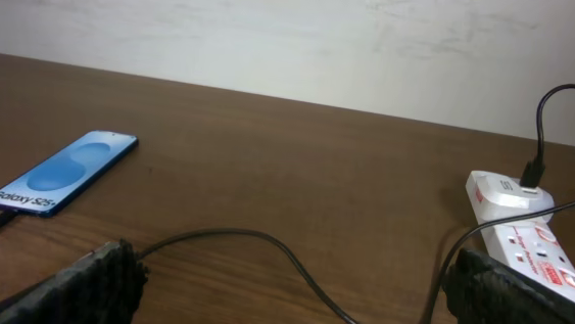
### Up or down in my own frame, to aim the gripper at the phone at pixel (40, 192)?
It's down.

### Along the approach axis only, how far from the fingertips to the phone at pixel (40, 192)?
21.6 cm or so.

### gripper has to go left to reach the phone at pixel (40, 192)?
Yes

